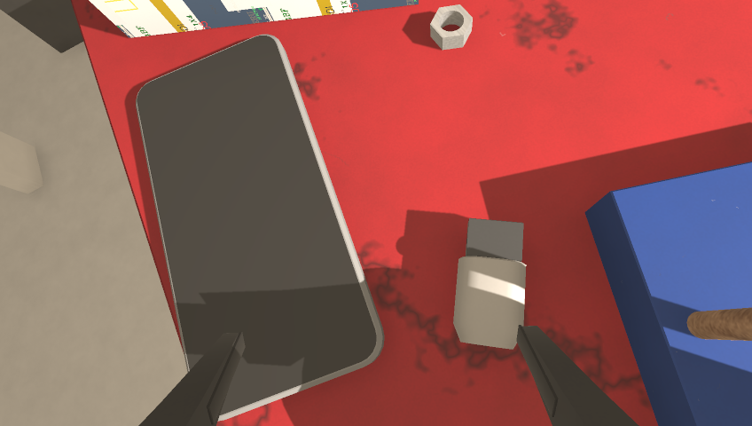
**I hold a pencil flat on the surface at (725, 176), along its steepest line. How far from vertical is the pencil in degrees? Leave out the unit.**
90

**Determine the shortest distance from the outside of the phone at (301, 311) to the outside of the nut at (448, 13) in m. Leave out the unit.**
0.065

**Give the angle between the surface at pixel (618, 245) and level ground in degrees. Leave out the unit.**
90

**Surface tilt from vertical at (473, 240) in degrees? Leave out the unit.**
90

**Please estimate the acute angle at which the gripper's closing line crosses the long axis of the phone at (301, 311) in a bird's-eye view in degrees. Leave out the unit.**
71

